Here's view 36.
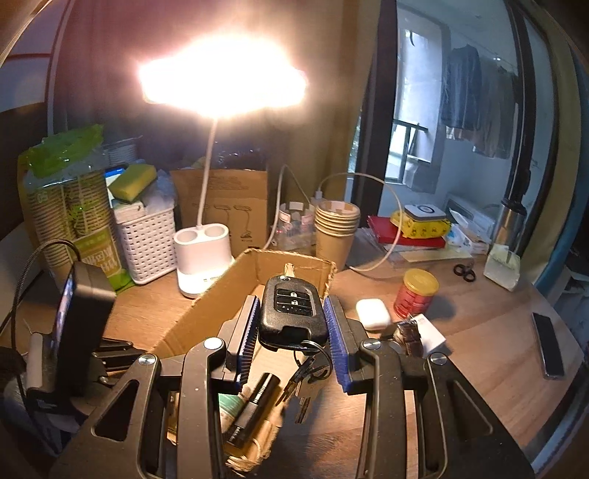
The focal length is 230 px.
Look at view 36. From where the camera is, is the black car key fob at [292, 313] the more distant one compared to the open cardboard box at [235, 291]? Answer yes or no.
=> no
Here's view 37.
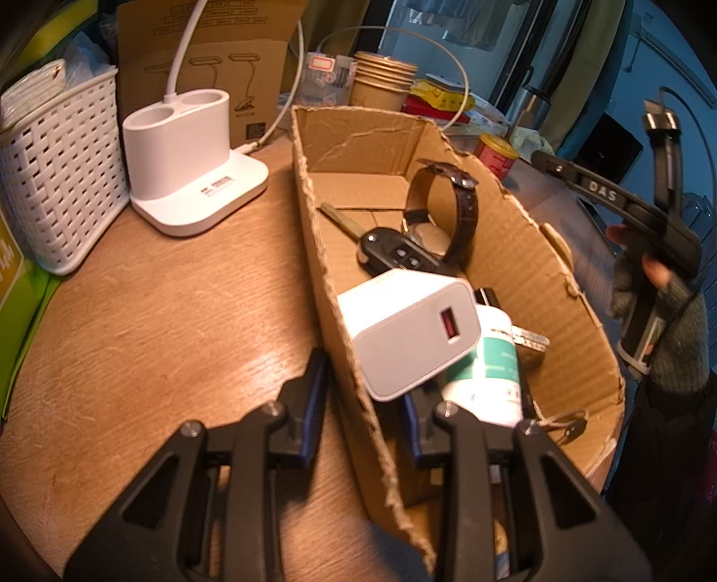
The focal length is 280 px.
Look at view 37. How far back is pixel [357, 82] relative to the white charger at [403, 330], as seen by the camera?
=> It's 14.9 centimetres deeper.
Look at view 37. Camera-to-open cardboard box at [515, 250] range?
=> Roughly 14.9 centimetres.
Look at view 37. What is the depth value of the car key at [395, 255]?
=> Somewhere near 16.1 centimetres.
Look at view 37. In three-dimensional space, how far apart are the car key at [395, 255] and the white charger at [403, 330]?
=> About 8.4 centimetres apart.
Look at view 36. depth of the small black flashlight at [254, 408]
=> That's 16.2 centimetres.
